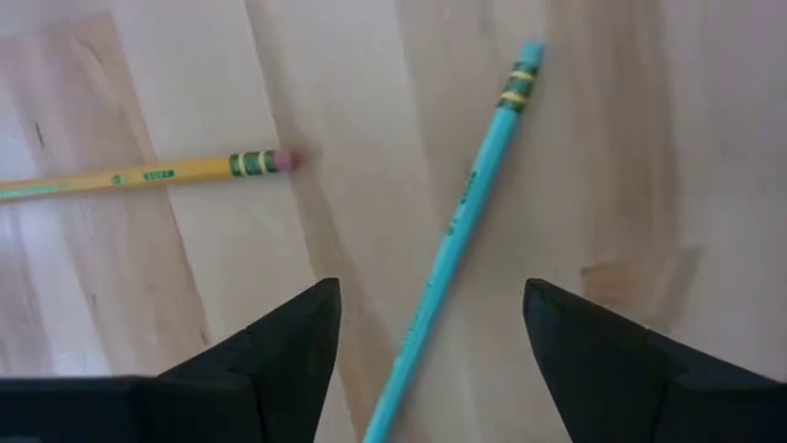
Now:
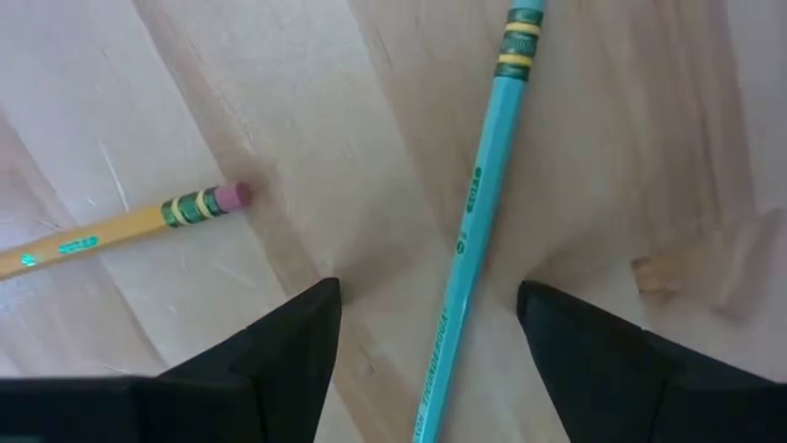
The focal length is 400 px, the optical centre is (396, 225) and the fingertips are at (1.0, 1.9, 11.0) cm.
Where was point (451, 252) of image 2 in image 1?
[443, 232]
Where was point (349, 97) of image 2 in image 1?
[386, 102]
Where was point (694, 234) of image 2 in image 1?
[633, 255]
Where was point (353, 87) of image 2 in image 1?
[390, 95]
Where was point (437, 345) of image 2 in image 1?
[419, 308]
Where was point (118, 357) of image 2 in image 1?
[161, 286]
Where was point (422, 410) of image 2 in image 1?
[397, 361]
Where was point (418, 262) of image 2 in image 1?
[415, 238]
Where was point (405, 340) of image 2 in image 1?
[393, 301]
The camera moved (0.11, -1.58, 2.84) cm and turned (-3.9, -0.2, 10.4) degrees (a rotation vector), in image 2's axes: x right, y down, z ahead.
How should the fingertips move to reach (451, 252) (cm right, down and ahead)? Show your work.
Same point in image 1: (443, 232)
Lens distortion: small
With the camera's turn undone = (443, 232) rotated by (3.9, 0.2, -10.4) degrees = (443, 196)
Disparity in y = 196 - 252 = -56 px
Pixels from centre = 196 - 225 = -29 px
Depth = (focal length · move down - pixels from centre · move ahead) / disparity = (400 · (-1.58) - (-29) · 2.84) / (-56) = (-632 - (-82.36)) / (-56) = -549.64 / (-56) = 9.8 cm
Right of the camera = (x - centre x) · depth / focal length = (451 - 396) · 9.8 / 400 = 1.3 cm
Down from the camera = (y - centre y) · depth / focal length = (252 - 225) · 9.8 / 400 = 0.7 cm
Offset = (right, down, depth) - fingertips = (1.3, 0.7, 9.8) - (1.0, 1.9, 11.0) = (0.3, -1.2, -1.2) cm
Is that point where the fingertips would close? maybe
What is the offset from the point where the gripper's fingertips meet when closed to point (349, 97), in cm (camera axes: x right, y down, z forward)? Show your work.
Same point in image 1: (386, 102)
Lens distortion: small
With the camera's turn undone = (386, 102) rotated by (3.9, 0.2, -10.4) degrees = (362, 76)
Disparity in y = 76 - 97 = -21 px
Pixels from centre = 76 - 225 = -149 px
Depth = (focal length · move down - pixels from centre · move ahead) / disparity = (400 · (-1.58) - (-149) · 2.84) / (-21) = (-632 - (-423.16)) / (-21) = -208.84 / (-21) = 9.9 cm
Right of the camera = (x - centre x) · depth / focal length = (349 - 396) · 9.9 / 400 = -1.2 cm
Down from the camera = (y - centre y) · depth / focal length = (97 - 225) · 9.9 / 400 = -3.2 cm
Offset = (right, down, depth) - fingertips = (-1.2, -3.2, 9.9) - (1.0, 1.9, 11.0) = (-2.2, -5.1, -1.1) cm
Is that point where the fingertips would close? no
